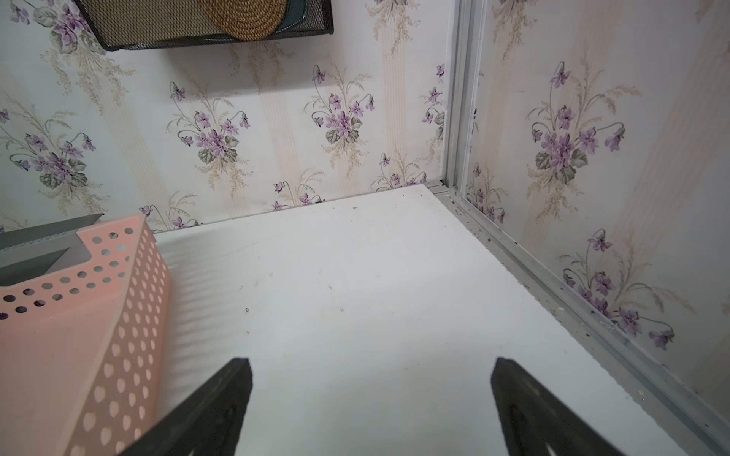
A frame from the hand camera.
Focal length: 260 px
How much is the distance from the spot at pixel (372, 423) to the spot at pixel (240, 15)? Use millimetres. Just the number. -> 415
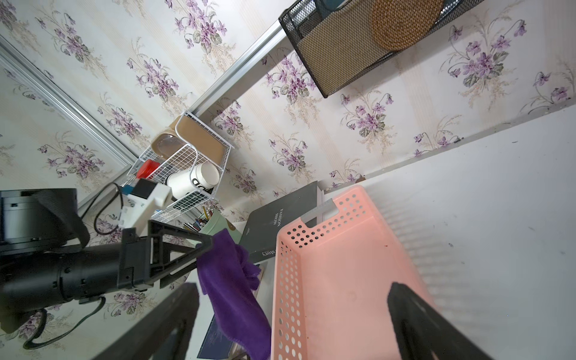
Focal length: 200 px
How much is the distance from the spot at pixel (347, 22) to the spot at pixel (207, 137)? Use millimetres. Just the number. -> 423
